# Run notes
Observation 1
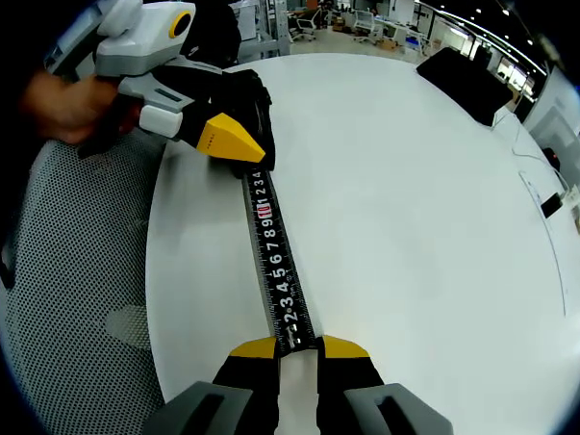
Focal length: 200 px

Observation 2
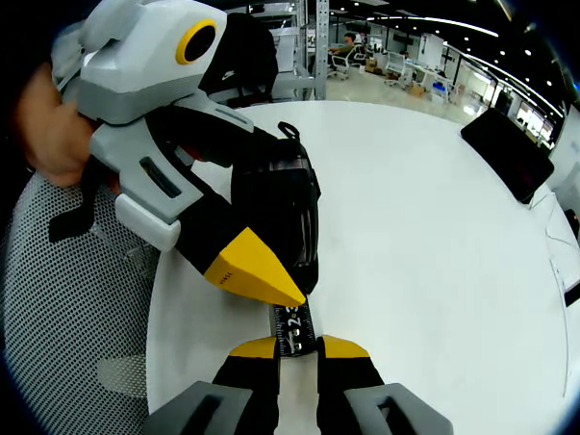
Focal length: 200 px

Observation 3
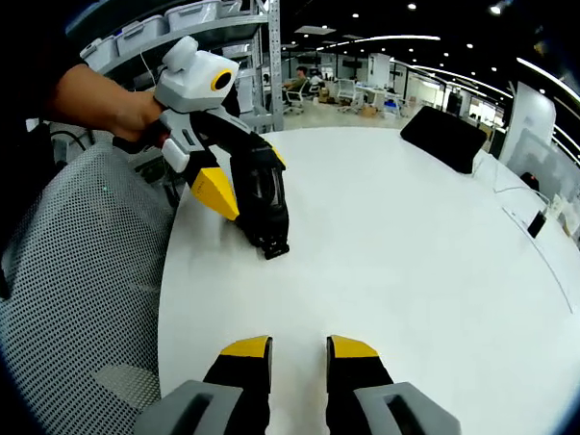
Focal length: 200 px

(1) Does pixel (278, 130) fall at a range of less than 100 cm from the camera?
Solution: Yep
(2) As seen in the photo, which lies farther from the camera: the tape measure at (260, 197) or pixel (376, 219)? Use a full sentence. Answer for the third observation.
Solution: Comparing the tape measure at (260, 197) with pixel (376, 219), the object at greater depth is pixel (376, 219).
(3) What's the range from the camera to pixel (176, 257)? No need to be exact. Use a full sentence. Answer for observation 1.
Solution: Along the camera's viewing axis, pixel (176, 257) is 16 cm out.
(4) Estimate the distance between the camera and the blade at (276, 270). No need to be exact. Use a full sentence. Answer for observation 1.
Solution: The camera sees the blade at (276, 270) at a depth of 12 cm.
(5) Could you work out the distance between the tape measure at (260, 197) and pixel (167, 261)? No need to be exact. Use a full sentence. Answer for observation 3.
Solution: Pixel (167, 261) lies at a distance from the tape measure at (260, 197) of about 13 cm.
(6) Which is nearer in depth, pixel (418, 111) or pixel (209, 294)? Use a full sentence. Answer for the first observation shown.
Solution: Of pixel (418, 111) and pixel (209, 294), the shallower in depth is pixel (209, 294).
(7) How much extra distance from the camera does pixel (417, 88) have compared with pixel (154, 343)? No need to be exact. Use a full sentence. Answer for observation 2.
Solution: The additional distance from the camera to pixel (417, 88), beyond pixel (154, 343), is 236 cm.
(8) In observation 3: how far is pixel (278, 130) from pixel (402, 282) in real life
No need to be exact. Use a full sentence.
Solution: Measured point to point, pixel (402, 282) and pixel (278, 130) are 82 cm apart.
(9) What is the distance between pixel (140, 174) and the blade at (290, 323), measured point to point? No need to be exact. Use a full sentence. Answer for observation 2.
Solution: The distance separating pixel (140, 174) and the blade at (290, 323) is roughly 11 cm.
